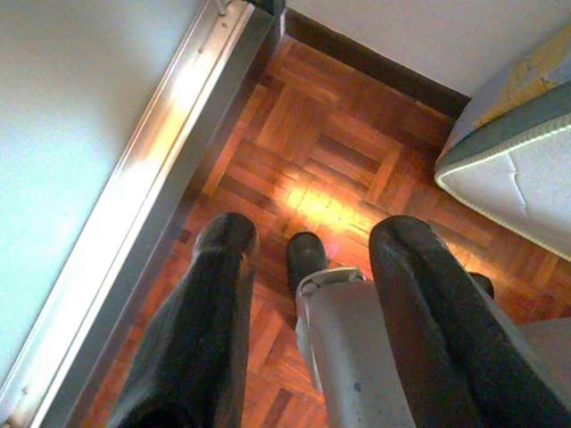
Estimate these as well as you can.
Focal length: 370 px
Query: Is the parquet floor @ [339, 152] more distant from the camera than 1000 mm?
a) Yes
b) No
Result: b)
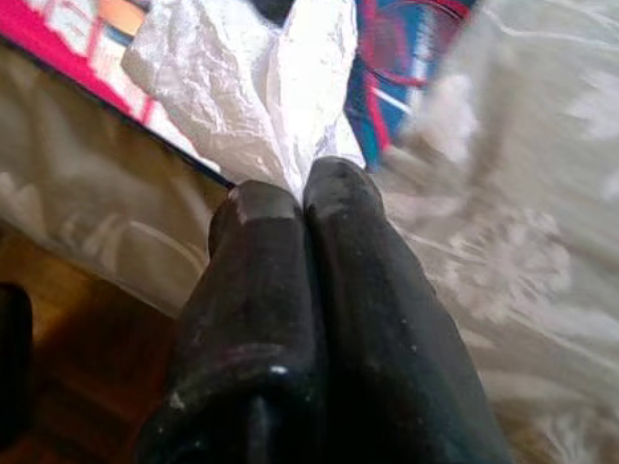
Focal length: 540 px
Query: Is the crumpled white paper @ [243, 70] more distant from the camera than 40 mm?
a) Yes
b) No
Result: a)
